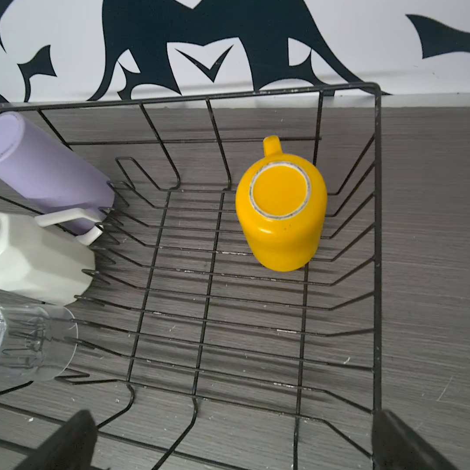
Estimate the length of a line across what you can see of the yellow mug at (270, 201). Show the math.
True size: about 8.1 cm
Edges: (239, 183), (321, 231)
Size in the image = sqrt((321 - 239)^2 + (231 - 183)^2) = 95 px
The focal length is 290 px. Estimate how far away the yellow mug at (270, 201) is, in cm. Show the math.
Depth = focal length * true size / size in the image = 290 * 8.1 / 95 = 24.7 cm
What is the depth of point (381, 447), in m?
0.091
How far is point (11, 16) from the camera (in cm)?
41.3
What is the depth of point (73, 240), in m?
0.346
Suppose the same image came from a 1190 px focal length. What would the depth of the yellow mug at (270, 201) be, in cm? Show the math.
Depth = focal length * true size / size in the image = 1190 * 8.1 / 95 = 101.5 cm
